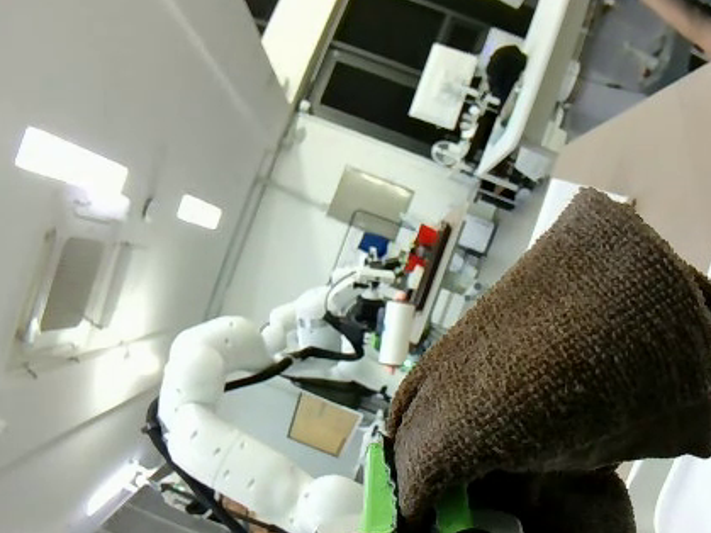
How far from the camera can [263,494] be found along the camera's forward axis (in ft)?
3.123

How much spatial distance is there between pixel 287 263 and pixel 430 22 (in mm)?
2859

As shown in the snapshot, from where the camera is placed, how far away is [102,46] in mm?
2593

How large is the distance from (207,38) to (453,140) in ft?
9.963

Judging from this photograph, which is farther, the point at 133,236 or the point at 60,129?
the point at 133,236

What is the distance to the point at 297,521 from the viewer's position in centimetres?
91.9

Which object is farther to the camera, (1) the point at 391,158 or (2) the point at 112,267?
(1) the point at 391,158

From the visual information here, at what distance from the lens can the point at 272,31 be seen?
18.715ft

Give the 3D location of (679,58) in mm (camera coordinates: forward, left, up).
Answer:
(1975, -1172, 776)

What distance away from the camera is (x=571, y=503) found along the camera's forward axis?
0.398 feet

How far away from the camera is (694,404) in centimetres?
10.6

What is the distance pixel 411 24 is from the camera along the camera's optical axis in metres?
6.054

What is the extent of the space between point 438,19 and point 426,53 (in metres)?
0.395

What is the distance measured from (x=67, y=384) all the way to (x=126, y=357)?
851mm

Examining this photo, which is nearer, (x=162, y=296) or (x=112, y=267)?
(x=112, y=267)

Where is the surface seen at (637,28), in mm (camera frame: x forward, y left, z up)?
(2534, -1287, 1122)

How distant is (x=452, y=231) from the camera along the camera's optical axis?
244.8cm
